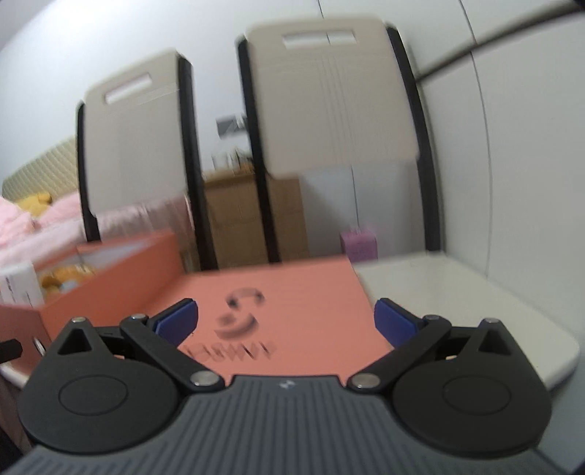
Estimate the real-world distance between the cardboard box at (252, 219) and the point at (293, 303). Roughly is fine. Best guess: 67 centimetres.
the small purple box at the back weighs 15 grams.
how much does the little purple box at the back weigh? it weighs 15 grams.
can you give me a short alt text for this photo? gripper's-eye view of a flat orange-ish surface in front of pale upright panels.
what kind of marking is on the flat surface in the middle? it has a dark, curved mark that looks a bit like a smile, with blurry lettering below it.
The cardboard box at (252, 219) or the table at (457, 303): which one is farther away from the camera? I'd go with the cardboard box.
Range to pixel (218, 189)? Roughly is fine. Roughly 94 centimetres.
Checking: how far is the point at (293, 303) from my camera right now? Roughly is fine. About 33 centimetres from the camera.
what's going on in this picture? a black gripper with two wide-open fingers is facing a flat orange-ish surface with a dark printed mark, with pale upright panels and boxes behind it.
